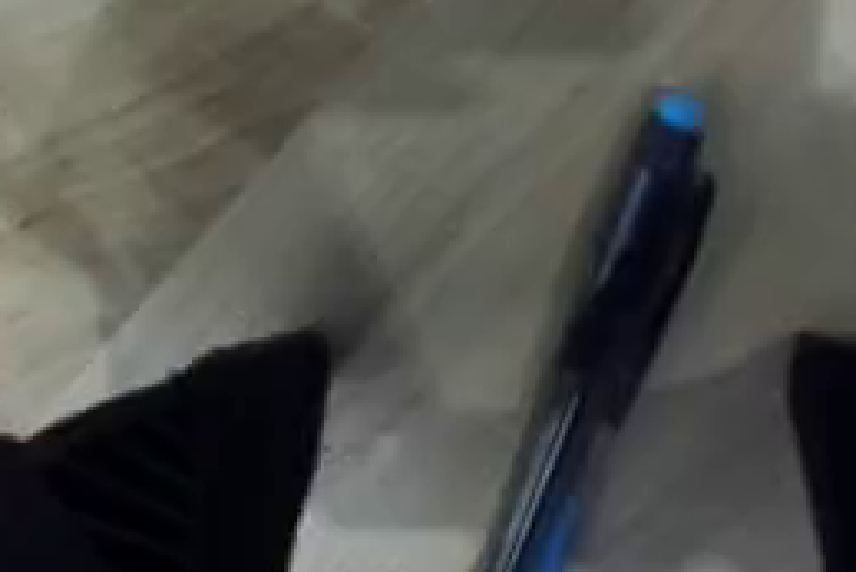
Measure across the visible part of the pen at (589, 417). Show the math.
True span ≈ 1.5 cm
Edge pixels: (537, 398), (621, 429)
Span in the image = sqrt((621 - 537)^2 + (429 - 398)^2) = 90 px
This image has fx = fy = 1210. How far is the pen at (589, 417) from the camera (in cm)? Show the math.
Depth = focal length * true span / span in the image = 1210 * 1.5 / 90 = 20.2 cm
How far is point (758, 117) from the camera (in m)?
0.188
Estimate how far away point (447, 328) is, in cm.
20.3
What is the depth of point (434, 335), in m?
0.203
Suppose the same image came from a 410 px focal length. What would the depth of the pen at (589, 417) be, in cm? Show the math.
Depth = focal length * true span / span in the image = 410 * 1.5 / 90 = 6.8 cm
